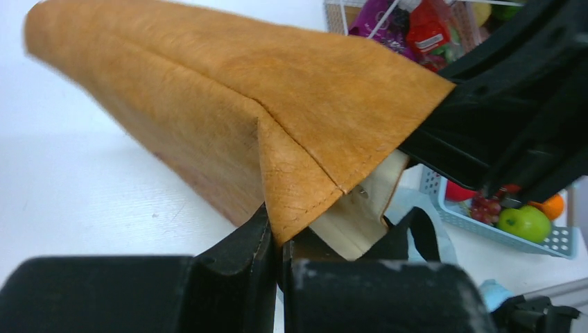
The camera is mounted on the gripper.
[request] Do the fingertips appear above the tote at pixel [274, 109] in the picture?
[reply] no
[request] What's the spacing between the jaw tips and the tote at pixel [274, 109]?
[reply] 53 mm
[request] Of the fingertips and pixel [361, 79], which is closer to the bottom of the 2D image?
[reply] the fingertips
